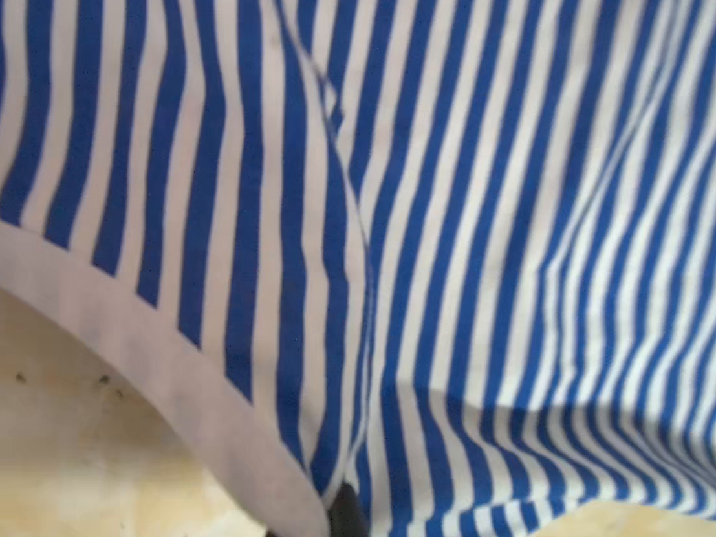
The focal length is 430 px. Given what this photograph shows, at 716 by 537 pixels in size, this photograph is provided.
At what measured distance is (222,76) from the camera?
9.6cm

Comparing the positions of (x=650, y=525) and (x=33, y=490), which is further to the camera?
(x=650, y=525)

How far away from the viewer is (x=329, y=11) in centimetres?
9.9

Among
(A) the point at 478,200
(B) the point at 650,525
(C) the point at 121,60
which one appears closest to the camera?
(C) the point at 121,60

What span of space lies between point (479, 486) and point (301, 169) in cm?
9.0

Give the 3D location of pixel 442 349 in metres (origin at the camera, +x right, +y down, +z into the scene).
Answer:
(0.022, 0.020, 0.120)

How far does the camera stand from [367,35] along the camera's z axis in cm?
10.1

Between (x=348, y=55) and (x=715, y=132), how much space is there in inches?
3.81

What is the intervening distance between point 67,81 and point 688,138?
152mm

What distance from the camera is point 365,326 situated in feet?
0.366

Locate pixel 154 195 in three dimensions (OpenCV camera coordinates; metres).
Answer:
(-0.049, -0.017, 0.101)

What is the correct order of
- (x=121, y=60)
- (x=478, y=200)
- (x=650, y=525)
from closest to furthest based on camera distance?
(x=121, y=60), (x=478, y=200), (x=650, y=525)

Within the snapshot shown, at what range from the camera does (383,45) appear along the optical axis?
102 millimetres

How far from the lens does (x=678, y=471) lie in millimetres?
137

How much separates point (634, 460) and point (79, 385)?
0.499ft

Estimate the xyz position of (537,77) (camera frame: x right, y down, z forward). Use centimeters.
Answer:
(4.2, -4.3, 11.0)

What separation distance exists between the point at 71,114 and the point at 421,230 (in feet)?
0.284

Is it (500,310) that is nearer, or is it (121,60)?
(121,60)

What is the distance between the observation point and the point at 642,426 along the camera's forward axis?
137mm

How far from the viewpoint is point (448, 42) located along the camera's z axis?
105 mm

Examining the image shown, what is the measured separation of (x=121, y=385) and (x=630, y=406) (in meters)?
0.142

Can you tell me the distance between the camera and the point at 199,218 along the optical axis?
0.103m

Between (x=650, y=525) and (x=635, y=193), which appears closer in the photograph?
(x=635, y=193)
